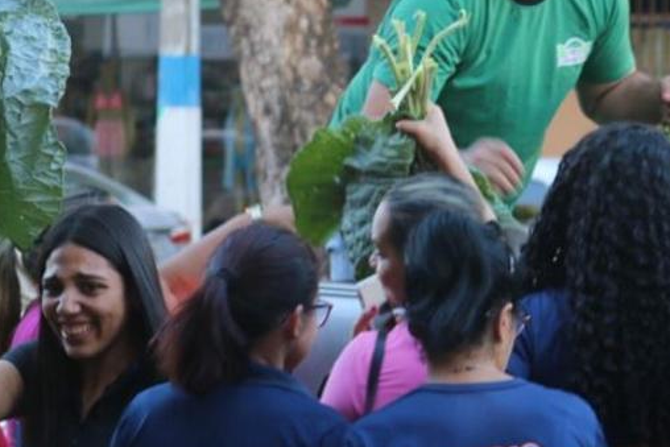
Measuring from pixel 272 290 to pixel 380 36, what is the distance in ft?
3.84

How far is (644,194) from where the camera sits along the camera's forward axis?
387 centimetres

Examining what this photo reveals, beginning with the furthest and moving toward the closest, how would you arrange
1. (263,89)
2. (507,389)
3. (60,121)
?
(60,121) → (263,89) → (507,389)

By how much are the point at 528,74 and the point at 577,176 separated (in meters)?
1.25

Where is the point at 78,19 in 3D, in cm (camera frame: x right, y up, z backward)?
(-270, 216, -2178)

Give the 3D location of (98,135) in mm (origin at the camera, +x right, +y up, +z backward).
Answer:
(-2463, 924, -21556)

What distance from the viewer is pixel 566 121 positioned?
17.3m

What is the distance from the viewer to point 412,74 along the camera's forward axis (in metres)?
4.64

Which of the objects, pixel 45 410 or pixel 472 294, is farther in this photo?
pixel 45 410

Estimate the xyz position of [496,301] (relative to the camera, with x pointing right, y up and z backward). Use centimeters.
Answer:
(28, -14, -359)

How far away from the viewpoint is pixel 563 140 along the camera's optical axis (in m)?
17.1

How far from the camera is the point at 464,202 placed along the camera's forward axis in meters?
3.90

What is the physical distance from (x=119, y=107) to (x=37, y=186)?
1749cm

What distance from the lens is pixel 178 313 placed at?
3878 millimetres

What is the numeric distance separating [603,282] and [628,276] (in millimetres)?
49

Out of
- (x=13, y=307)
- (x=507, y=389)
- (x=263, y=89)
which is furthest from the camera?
(x=263, y=89)

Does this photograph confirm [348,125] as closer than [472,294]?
No

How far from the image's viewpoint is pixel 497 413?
3.51 metres

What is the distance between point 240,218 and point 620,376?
4.49 ft

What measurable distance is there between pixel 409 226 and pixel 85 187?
1073cm

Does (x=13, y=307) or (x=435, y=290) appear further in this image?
(x=13, y=307)

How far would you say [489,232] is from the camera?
3692 millimetres

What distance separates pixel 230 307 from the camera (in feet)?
12.5
